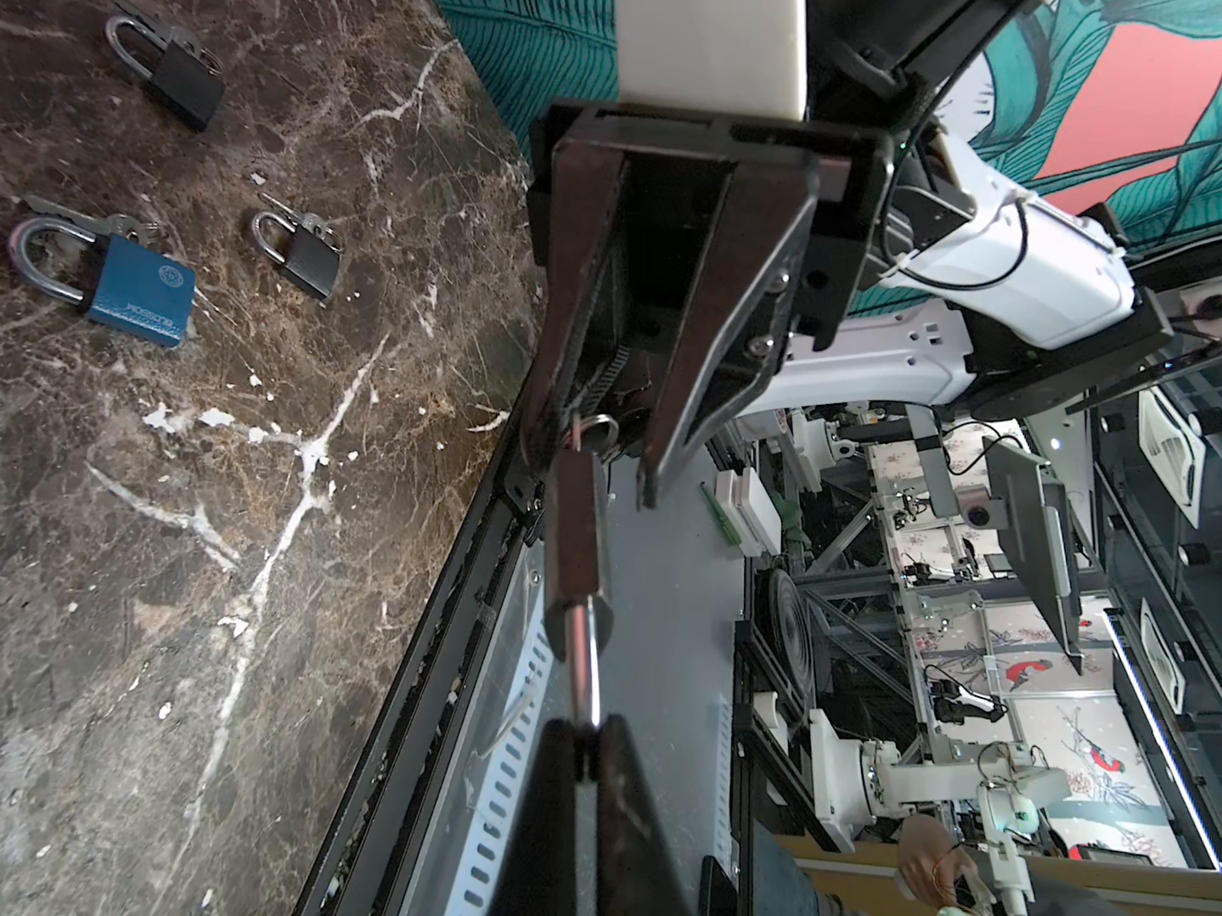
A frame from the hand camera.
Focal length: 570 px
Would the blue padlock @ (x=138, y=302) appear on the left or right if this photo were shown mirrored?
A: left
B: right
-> B: right
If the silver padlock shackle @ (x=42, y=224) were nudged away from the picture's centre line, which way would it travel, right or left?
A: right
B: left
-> B: left
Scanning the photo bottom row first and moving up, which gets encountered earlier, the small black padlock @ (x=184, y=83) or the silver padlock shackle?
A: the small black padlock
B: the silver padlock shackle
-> B: the silver padlock shackle
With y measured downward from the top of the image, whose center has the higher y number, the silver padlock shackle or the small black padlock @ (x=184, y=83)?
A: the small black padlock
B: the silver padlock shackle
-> B: the silver padlock shackle
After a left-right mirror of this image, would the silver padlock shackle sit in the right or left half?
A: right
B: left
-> A: right
